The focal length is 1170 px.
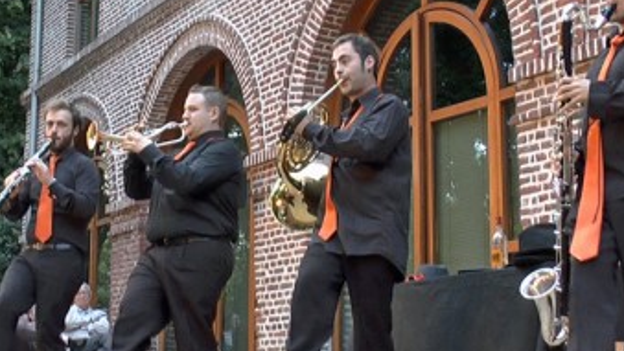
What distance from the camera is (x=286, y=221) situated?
310 inches

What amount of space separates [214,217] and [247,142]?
6.68 metres

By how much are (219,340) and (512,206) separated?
4960 millimetres

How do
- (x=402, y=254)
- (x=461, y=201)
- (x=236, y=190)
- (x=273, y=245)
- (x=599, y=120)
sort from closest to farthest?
1. (x=599, y=120)
2. (x=402, y=254)
3. (x=236, y=190)
4. (x=461, y=201)
5. (x=273, y=245)

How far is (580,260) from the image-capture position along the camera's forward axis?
466 cm

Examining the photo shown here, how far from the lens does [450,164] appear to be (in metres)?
10.1

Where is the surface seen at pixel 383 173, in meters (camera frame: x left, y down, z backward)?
(-0.34, -0.01, -5.72)

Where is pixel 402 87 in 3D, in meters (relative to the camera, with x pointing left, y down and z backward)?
(-0.81, -0.80, -10.78)

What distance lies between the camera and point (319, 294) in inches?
223

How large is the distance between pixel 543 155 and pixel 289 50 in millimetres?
3917

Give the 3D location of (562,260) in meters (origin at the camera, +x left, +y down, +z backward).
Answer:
(-1.04, 0.36, -5.01)

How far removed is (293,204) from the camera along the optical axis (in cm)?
764

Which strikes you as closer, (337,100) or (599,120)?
(599,120)

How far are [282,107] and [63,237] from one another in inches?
200

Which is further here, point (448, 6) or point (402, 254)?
point (448, 6)

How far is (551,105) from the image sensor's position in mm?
8380

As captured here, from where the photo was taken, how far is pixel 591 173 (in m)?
4.74

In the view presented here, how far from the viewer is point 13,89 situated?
23472 millimetres

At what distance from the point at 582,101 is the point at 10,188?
3819 mm

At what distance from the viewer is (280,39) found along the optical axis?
11869mm

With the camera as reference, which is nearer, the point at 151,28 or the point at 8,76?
the point at 151,28

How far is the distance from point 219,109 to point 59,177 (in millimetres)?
1144

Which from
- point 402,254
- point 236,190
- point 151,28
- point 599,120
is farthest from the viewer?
point 151,28
